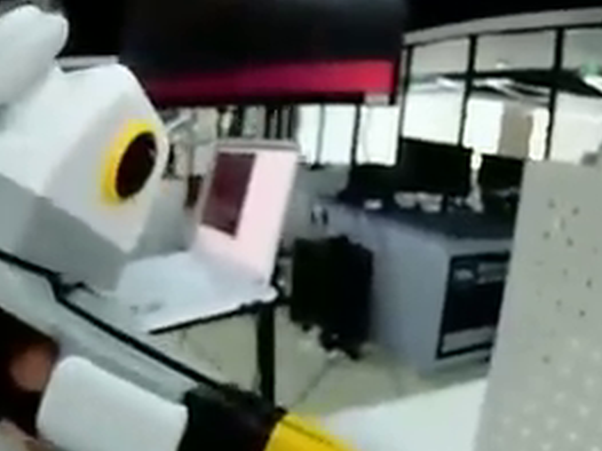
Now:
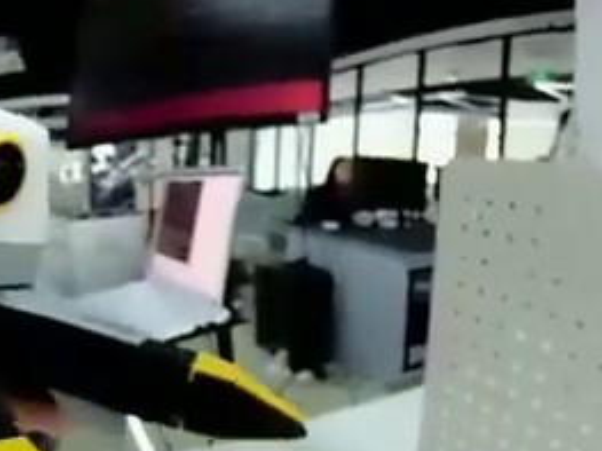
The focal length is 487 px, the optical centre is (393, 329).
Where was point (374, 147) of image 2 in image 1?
[419, 129]
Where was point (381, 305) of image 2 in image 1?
[420, 290]
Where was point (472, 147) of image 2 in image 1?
[517, 136]
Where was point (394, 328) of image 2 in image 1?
[432, 314]
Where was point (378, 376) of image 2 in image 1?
[413, 362]
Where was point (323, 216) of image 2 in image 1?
[366, 194]
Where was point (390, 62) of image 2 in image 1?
[440, 45]
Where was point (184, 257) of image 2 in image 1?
[231, 231]
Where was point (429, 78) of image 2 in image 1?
[479, 64]
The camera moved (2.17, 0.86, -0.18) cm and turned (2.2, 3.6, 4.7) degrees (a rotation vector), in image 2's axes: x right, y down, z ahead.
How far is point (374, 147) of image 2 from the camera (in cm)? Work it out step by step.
In image 1: (419, 129)
Lens distortion: too large to triangulate
Depth by eye ≈ 517.2 cm
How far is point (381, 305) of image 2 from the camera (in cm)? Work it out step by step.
In image 1: (420, 290)
Lens distortion: small
With the camera's turn undone = (420, 290) rotated by (-2.2, -3.6, -4.7) degrees = (387, 308)
Disparity in x = 387 − 381 = 6 px, too small to triangulate
Depth by eye ≈ 253.2 cm
